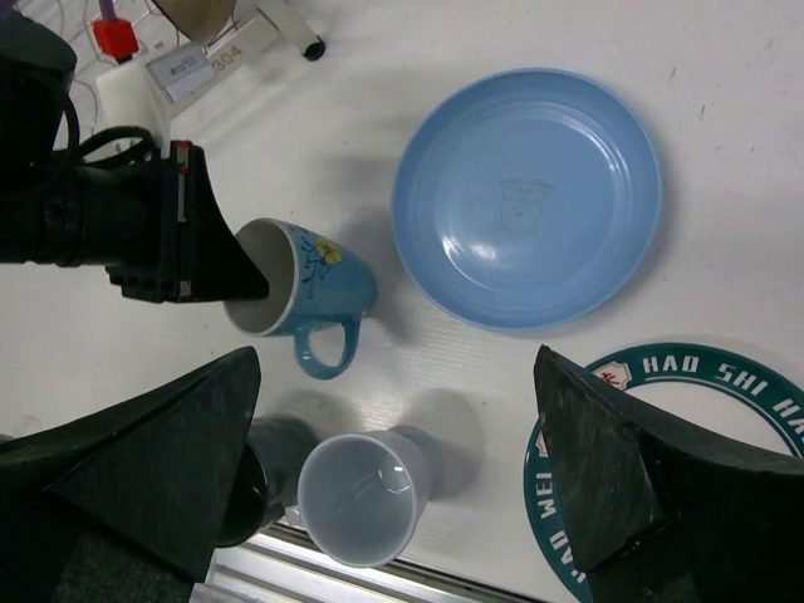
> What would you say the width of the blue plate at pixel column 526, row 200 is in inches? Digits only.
7.8
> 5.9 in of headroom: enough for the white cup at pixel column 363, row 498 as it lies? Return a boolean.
true
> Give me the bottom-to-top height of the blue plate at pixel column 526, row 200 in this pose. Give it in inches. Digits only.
0.8
